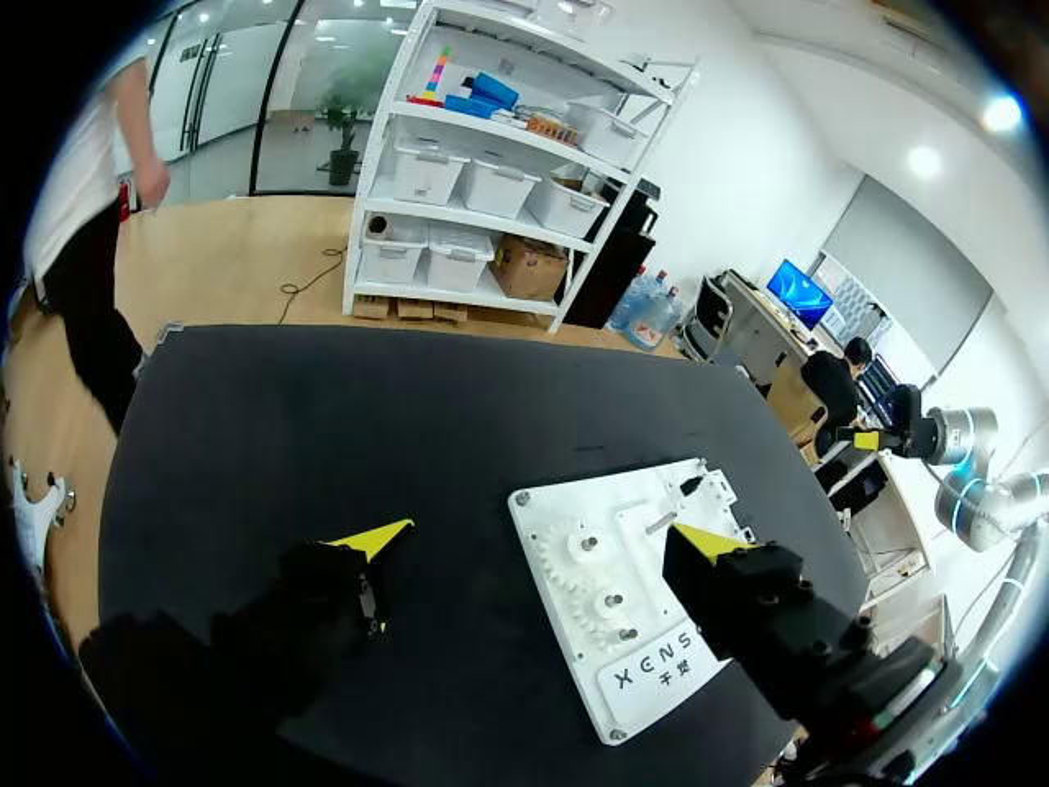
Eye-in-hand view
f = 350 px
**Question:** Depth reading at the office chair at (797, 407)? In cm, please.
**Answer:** 166.8 centimetres

